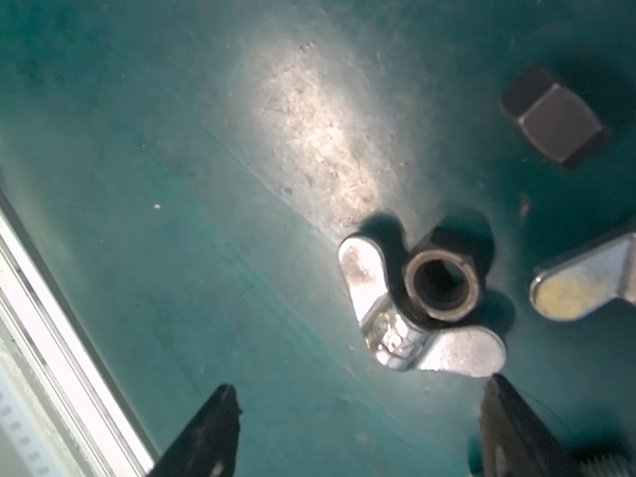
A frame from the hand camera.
Q1. Tell me the sideways distance I'd have to cover to line up with the black nut at pixel (x=439, y=284).
A1. Approximately 0.029m right.

Q2. gripper pushed 0.016m where it points... still short of the black nut at pixel (x=439, y=284)?
A2. yes

Q3. Based on the hand-eye camera, up or down to aim at the black nut at pixel (x=439, y=284)?
A3. Move the hand up.

